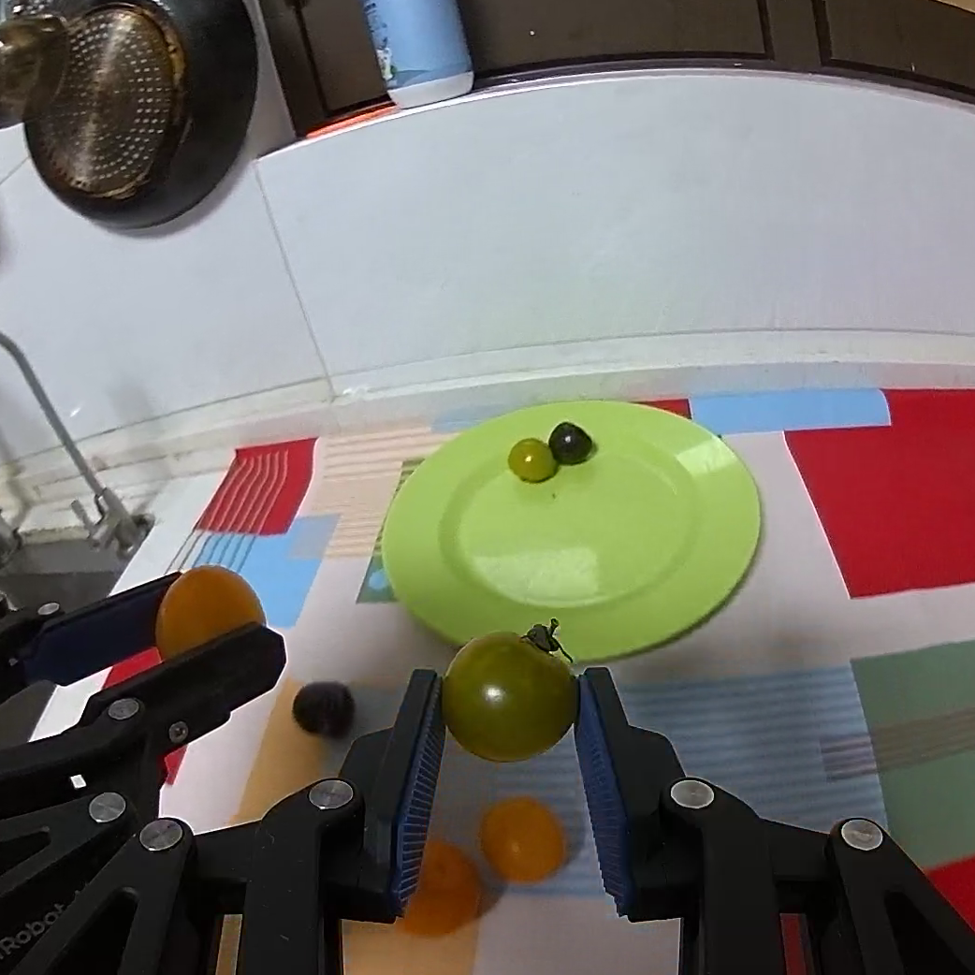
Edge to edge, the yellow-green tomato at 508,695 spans 2.7 cm.
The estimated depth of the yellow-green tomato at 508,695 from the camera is 10.9 cm.
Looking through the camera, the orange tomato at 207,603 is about 13.9 cm away.
